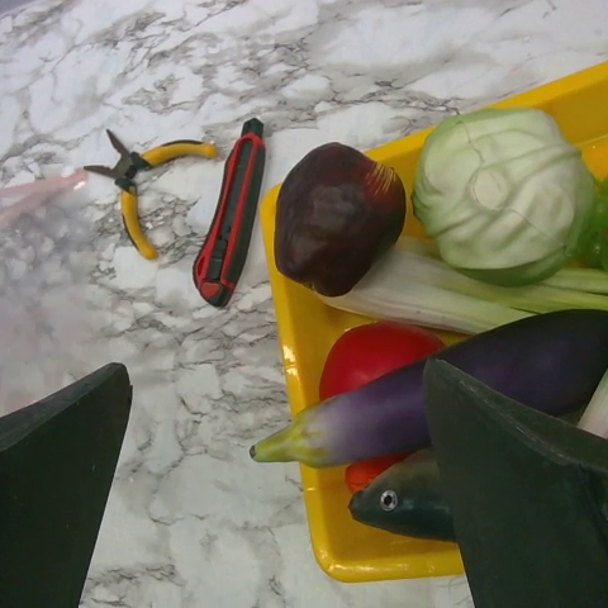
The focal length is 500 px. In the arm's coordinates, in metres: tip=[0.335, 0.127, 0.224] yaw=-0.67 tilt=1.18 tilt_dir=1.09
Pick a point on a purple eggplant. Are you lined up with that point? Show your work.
Purple eggplant: pixel (546, 361)
Where the gripper would land if lowered straight down: (366, 397)
Error right in the picture ≈ 0.080 m
Error up in the picture ≈ 0.015 m
Picture right, in the arm's axes = (cos(yaw), sin(yaw)) = (cos(-0.67), sin(-0.67)) = (0.784, -0.621)
Picture up, in the arm's axes = (-sin(yaw), cos(yaw)) = (0.621, 0.784)
Move = error right × picture right + error up × picture up = 0.080 × (0.784, -0.621) + 0.015 × (0.621, 0.784) = (0.072, -0.038) m
Goal = tip + move = (0.335, 0.127) + (0.072, -0.038) = (0.407, 0.089) m
Length of the move = √(0.072² + (-0.038)²) = 0.081 m
Lined up (within 0.02 m)? 0.081 ≥ 0.02, so no
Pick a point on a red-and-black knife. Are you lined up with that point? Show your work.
Red-and-black knife: pixel (219, 262)
Where the gripper would land if lowered straight down: (366, 397)
Error right in the picture ≈ -0.139 m
Error up in the picture ≈ 0.118 m
Picture right, in the arm's axes = (cos(yaw), sin(yaw)) = (cos(-0.67), sin(-0.67)) = (0.784, -0.621)
Picture up, in the arm's axes = (-sin(yaw), cos(yaw)) = (0.621, 0.784)
Move = error right × picture right + error up × picture up = -0.139 × (0.784, -0.621) + 0.118 × (0.621, 0.784) = (-0.036, 0.179) m
Goal = tip + move = (0.335, 0.127) + (-0.036, 0.179) = (0.299, 0.306) m
Length of the move = √((-0.036)² + 0.179²) = 0.183 m
Lined up (within 0.02 m)? 0.183 ≥ 0.02, so no
